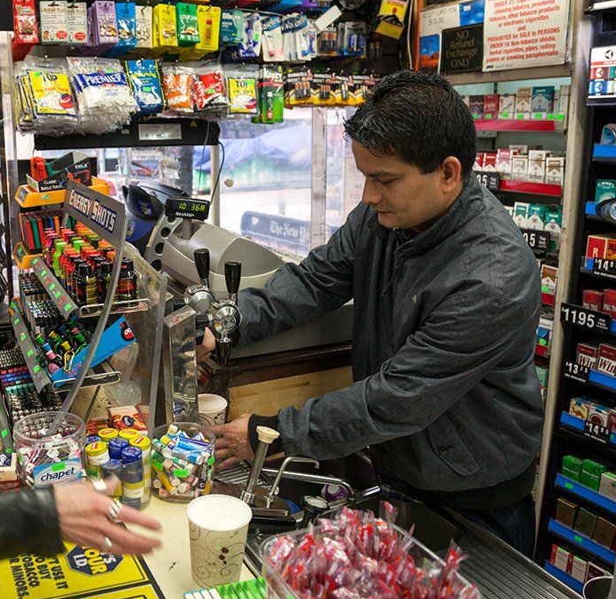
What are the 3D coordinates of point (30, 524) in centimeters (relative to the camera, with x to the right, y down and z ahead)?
(-46, 37, 120)

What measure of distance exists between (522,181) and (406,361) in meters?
2.07

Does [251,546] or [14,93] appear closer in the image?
[251,546]

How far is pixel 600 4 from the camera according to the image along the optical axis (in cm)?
305

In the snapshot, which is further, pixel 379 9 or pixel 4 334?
pixel 379 9

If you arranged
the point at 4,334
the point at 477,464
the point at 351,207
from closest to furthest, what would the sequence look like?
the point at 477,464
the point at 4,334
the point at 351,207

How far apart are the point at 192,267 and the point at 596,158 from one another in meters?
1.86

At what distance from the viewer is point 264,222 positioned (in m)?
5.03

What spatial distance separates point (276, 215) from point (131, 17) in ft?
6.41

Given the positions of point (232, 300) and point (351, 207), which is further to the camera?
point (351, 207)

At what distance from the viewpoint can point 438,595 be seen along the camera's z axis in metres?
0.97

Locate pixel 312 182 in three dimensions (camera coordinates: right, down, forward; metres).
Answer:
(0.03, -0.79, 4.89)

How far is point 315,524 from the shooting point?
4.09 feet

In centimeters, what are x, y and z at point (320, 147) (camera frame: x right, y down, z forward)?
(8, -101, 481)

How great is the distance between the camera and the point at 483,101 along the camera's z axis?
379cm

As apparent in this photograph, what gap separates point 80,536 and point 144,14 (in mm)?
2768

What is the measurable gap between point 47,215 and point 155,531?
1.65m

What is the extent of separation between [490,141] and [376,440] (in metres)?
2.67

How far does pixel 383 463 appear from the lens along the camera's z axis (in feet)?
6.85

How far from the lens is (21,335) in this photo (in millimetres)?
2224

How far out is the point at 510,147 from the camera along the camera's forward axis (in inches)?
147

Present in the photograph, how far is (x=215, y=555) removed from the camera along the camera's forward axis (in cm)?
140

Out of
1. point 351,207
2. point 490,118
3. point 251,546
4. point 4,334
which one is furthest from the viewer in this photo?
point 351,207
